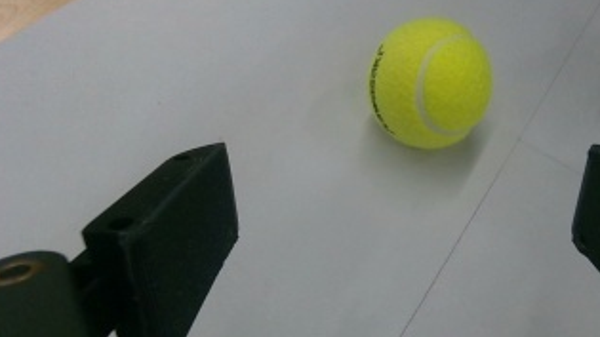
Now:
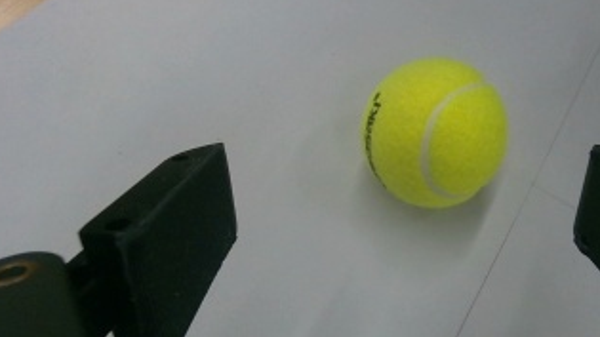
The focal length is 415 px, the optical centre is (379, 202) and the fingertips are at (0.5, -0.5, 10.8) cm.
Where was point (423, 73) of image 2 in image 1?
[420, 25]
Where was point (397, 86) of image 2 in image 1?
[397, 36]
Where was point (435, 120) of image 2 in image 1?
[428, 61]
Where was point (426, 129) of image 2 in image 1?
[420, 67]
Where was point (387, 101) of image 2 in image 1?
[389, 49]
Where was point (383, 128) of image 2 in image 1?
[385, 70]
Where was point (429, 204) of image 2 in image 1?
[424, 144]
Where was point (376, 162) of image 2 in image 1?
[378, 102]
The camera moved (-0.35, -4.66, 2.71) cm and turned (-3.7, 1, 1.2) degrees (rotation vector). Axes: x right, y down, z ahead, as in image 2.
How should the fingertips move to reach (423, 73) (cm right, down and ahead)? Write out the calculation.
Same point in image 1: (420, 25)
Lens distortion: small
Corrected for the turn = (420, 25) rotated by (3.7, -1, -1.2) degrees = (410, -8)
Disparity in y = -8 - 73 = -81 px
Pixels from centre = -8 - 202 = -210 px
Depth = (focal length * move down - pixels from centre * move ahead) / disparity = (415 * (-4.66) - (-210) * 2.71) / (-81) = (-1933.9 - (-569.1)) / (-81) = -1364.8 / (-81) = 16.8 cm
Right of the camera = (x - centre x) * depth / focal length = (423 - 379) * 16.8 / 415 = 1.8 cm
Down from the camera = (y - centre y) * depth / focal length = (73 - 202) * 16.8 / 415 = -5.2 cm
Offset = (right, down, depth) - fingertips = (1.8, -5.2, 16.8) - (0.5, -0.5, 10.8) = (1.3, -4.7, 6.0) cm
Is that point where the fingertips would close? no
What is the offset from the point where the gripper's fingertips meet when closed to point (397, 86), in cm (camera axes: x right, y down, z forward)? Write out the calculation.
Same point in image 1: (397, 36)
Lens distortion: small
Corrected for the turn = (397, 36) rotated by (3.7, -1, -1.2) degrees = (386, 4)
Disparity in y = 4 - 86 = -82 px
Pixels from centre = 4 - 202 = -198 px
Depth = (focal length * move down - pixels from centre * move ahead) / disparity = (415 * (-4.66) - (-198) * 2.71) / (-82) = (-1933.9 - (-536.58)) / (-82) = -1397.32 / (-82) = 17.0 cm
Right of the camera = (x - centre x) * depth / focal length = (397 - 379) * 17.0 / 415 = 0.7 cm
Down from the camera = (y - centre y) * depth / focal length = (86 - 202) * 17.0 / 415 = -4.8 cm
Offset = (right, down, depth) - fingertips = (0.7, -4.8, 17.0) - (0.5, -0.5, 10.8) = (0.2, -4.3, 6.2) cm
Is that point where the fingertips would close? no
